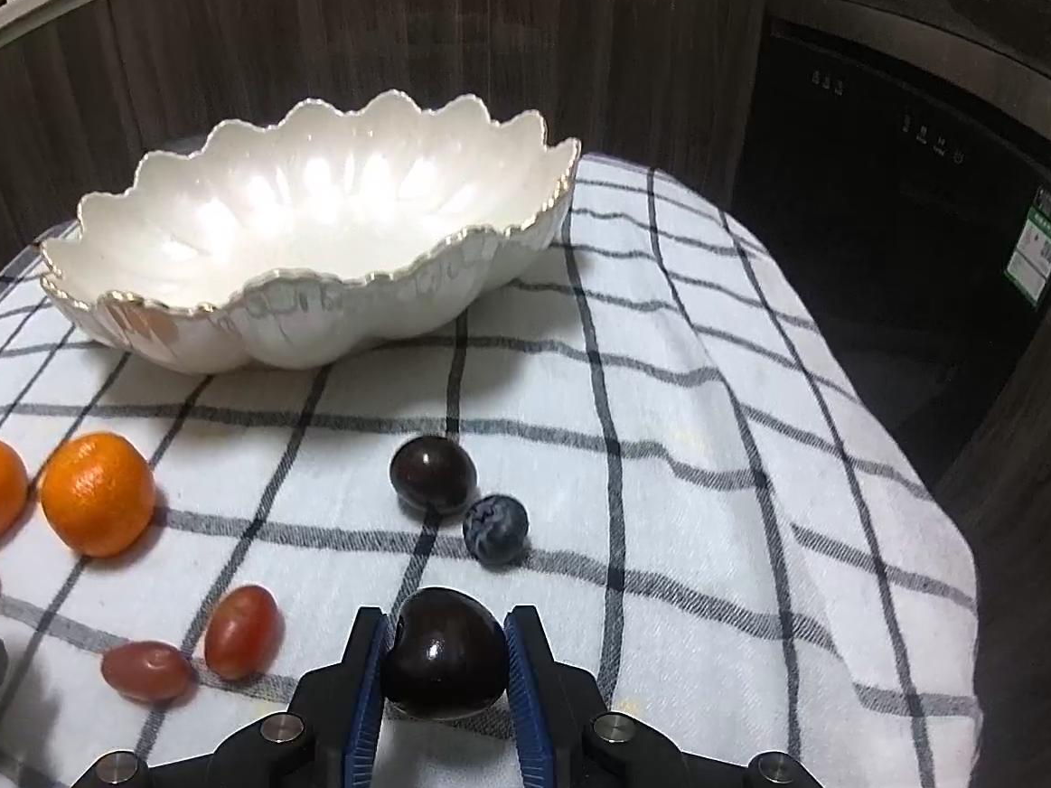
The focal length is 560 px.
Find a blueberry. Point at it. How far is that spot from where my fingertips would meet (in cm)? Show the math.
Where the fingertips would meet: at (449, 627), depth ≈ 12.9 cm
Blueberry: at (494, 529), depth ≈ 16.4 cm
Ahead = object depth - fingertip depth = 16.4 - 12.9 = 3.5 cm
Right of the fingertips ≈ 1.3 cm
Down from the fingertips ≈ -2.0 cm
Straight-line distance = √(ahead² + right² + down²) = √(3.5² + 1.3² + (-2.0)²) = 4.2 cm
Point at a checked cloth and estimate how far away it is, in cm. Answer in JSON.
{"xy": [662, 483], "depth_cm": 18.4}
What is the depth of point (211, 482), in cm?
20.0
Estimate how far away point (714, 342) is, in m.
0.233
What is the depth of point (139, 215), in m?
0.291
